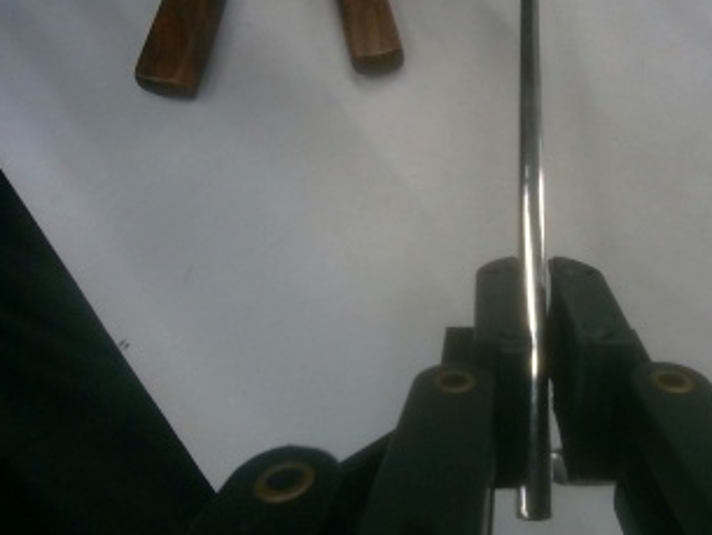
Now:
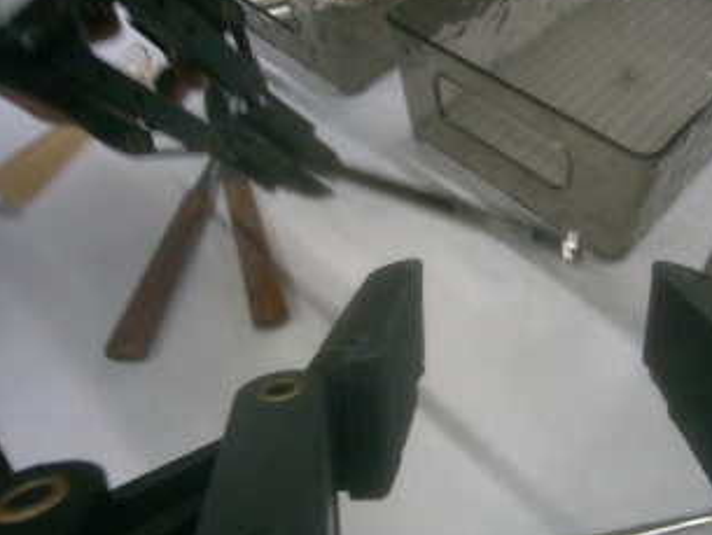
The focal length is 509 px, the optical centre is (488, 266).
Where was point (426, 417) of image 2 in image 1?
[602, 237]
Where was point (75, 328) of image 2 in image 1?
[89, 35]
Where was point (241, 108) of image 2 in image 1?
out of view
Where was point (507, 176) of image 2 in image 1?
out of view
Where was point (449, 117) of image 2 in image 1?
out of view
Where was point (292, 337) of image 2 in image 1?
[408, 93]
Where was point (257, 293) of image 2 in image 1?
[358, 13]
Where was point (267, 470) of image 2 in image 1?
on the gripper
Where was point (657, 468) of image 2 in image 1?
out of view
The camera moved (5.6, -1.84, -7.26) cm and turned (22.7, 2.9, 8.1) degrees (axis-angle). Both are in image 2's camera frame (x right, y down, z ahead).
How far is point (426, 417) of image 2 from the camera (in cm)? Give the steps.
Match in image 1: (602, 237)
Lens distortion: small
Without the rotation = (602, 237) rotated by (-22.7, -2.9, -8.1) degrees = (590, 429)
Parallax in x = 590 − 426 = 164 px
Pixels from centre = 590 − 488 = 102 px
Depth = (focal length × move right − pixels from centre × move ahead) ÷ parallax = (509 × 5.6 − 102 × (-7.26)) ÷ 164 = (2850.4 − (-740.52)) ÷ 164 = 3590.92 ÷ 164 = 21.9 cm
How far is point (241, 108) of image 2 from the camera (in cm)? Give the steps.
Match in image 1: out of view, so can't triangulate
Depth ≈ 18.7 cm
